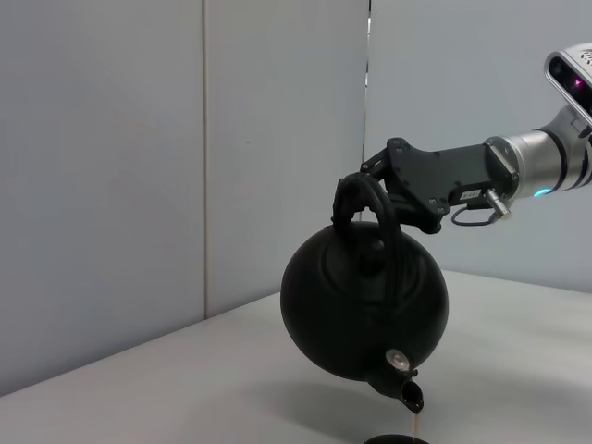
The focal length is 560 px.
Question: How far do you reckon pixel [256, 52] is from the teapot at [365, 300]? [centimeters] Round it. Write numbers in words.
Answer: Forty-two centimetres

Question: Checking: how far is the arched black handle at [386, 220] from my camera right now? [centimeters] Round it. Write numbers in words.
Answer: Thirty-seven centimetres

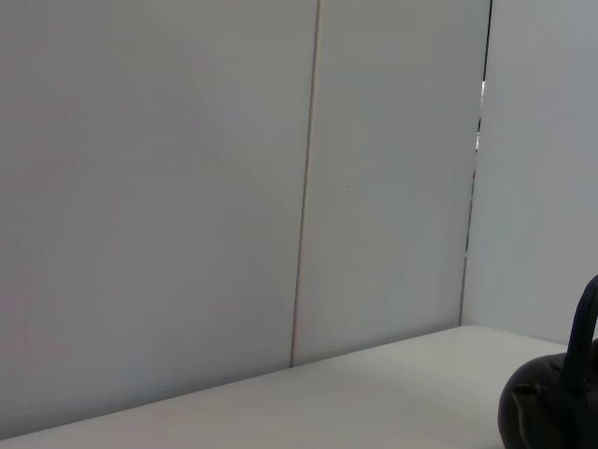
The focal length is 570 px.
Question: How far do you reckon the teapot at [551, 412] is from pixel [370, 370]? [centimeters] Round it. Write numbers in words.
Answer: Thirty centimetres

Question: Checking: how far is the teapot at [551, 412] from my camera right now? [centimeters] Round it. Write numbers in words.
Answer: Thirty-seven centimetres

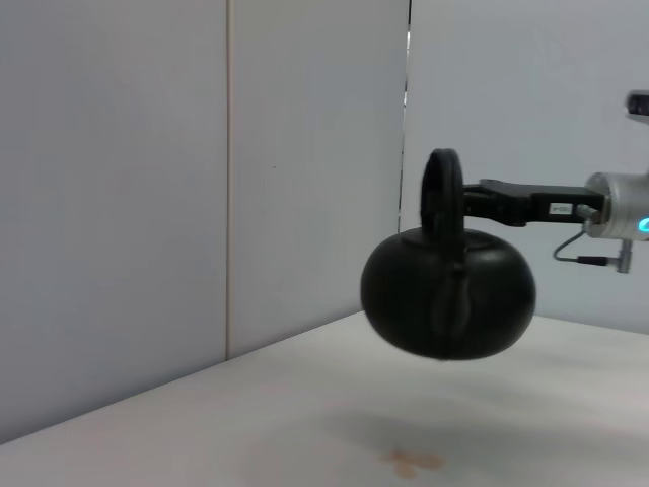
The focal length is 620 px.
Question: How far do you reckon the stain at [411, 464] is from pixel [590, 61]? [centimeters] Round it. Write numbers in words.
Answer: Sixty centimetres

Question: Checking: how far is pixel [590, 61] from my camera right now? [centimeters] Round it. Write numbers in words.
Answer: Eighty centimetres

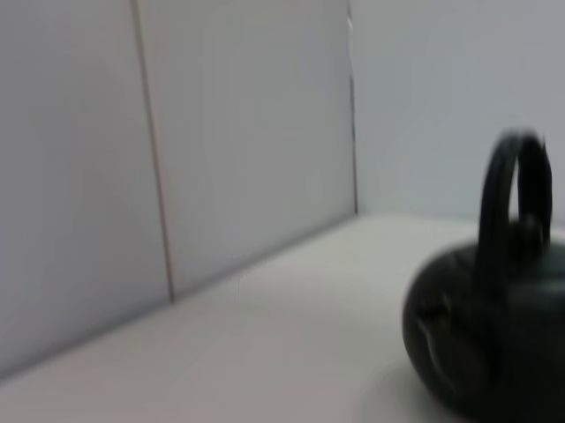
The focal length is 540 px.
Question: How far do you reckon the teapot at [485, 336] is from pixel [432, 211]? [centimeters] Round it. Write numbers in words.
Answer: Fifty-three centimetres

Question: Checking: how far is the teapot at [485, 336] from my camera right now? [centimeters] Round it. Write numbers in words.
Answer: Twenty-seven centimetres

